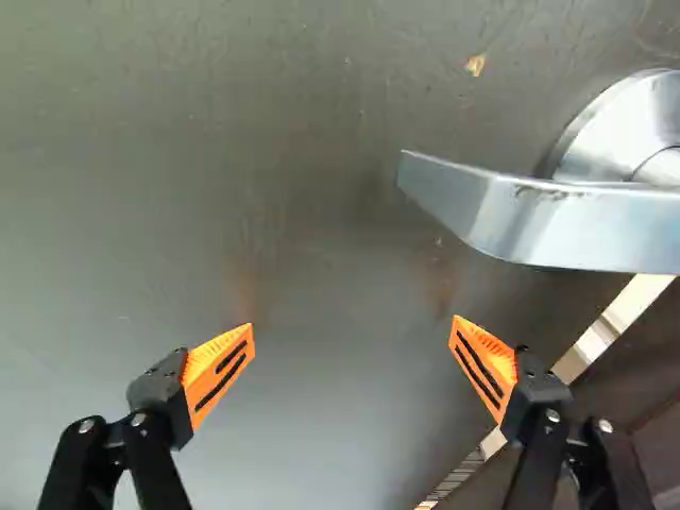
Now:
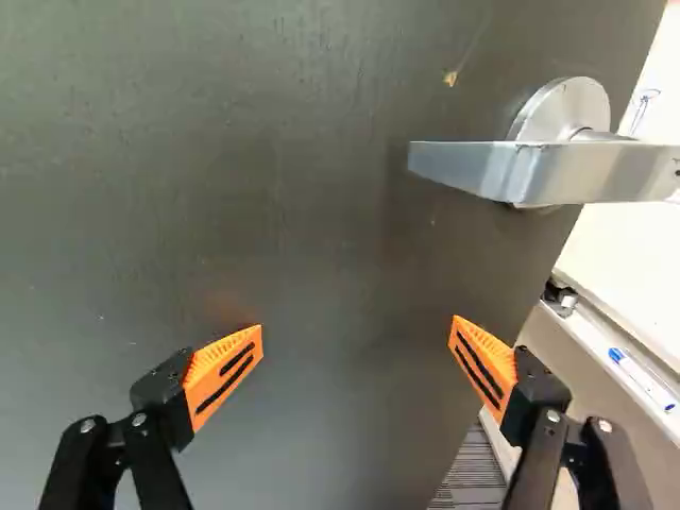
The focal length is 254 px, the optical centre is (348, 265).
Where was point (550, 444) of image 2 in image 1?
on the gripper
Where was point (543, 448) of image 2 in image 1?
on the gripper
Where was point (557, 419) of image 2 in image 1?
on the gripper
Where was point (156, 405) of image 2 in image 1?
on the gripper
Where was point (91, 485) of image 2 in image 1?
on the gripper
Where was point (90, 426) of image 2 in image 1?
on the gripper
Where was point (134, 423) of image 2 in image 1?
on the gripper
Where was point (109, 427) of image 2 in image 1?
on the gripper
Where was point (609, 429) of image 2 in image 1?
on the gripper
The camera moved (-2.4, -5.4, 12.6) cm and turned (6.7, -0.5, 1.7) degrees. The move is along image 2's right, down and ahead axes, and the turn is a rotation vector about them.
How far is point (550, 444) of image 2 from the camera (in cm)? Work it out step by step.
Match in image 1: it moves with the camera, so can't triangulate
Estimated depth ≈ 9.1 cm
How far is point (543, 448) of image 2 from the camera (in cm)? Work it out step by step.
Match in image 1: it moves with the camera, so can't triangulate
Estimated depth ≈ 9.0 cm
